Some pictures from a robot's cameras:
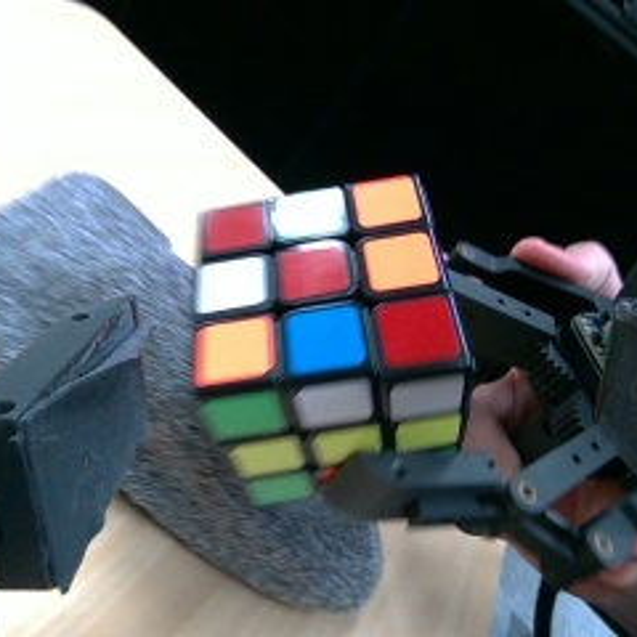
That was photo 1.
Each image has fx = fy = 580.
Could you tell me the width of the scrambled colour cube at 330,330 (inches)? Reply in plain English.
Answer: Edge to edge, the scrambled colour cube at 330,330 spans 2.3 inches.
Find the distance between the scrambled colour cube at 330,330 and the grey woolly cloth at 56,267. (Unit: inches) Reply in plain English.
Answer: A string stretched from the scrambled colour cube at 330,330 to the grey woolly cloth at 56,267 would measure 4.7 inches.
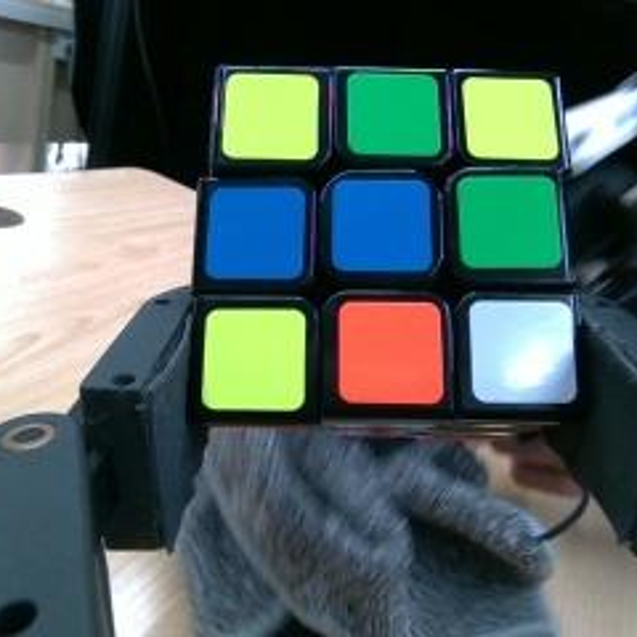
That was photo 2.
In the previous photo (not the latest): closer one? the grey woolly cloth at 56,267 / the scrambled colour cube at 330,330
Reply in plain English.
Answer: Out of the grey woolly cloth at 56,267 and the scrambled colour cube at 330,330, closest to the camera is the scrambled colour cube.
